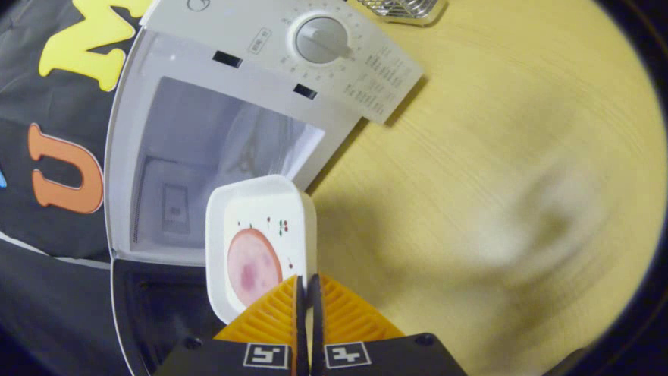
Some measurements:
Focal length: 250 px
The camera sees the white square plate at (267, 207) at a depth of 18.8 centimeters.
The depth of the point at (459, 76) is 18.5 centimeters.
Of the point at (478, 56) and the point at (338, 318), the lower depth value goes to the point at (338, 318).
